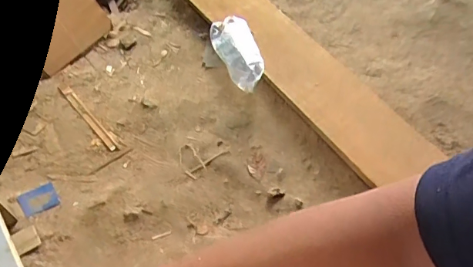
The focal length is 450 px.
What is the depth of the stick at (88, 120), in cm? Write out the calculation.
Edge pixels: (63, 87), (116, 149)
True size ≈ 30.2 cm
Apparent size = √((116 - 63)² + (149 - 87)²) = 82 px
Depth = focal length × true size / apparent size = 450 × 30.2 / 82 = 165.7 cm
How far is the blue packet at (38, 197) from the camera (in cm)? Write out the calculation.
Edge pixels: (20, 207), (56, 192)
True size ≈ 12.9 cm
Apparent size = √((56 - 20)² + (207 - 192)²) = 39 px
Depth = focal length × true size / apparent size = 450 × 12.9 / 39 = 148.8 cm
